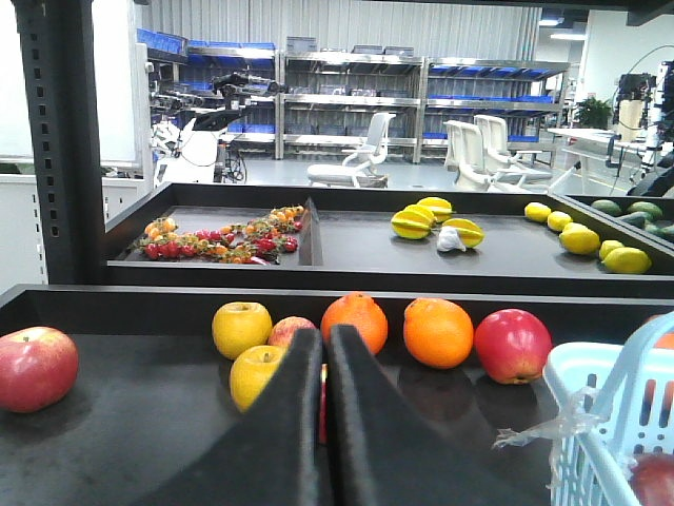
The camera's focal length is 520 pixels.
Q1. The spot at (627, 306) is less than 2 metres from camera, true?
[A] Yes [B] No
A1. A

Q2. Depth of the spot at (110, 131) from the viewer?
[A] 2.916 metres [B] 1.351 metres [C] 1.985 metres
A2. B

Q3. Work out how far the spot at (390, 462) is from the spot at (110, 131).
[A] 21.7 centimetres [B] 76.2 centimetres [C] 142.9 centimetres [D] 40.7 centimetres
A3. C

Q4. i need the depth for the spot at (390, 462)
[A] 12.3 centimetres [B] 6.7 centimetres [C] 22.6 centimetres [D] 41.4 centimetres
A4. B

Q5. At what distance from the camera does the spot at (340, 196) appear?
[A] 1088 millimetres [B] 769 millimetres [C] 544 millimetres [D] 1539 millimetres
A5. D

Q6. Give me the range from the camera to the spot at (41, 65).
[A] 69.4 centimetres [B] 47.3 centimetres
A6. A

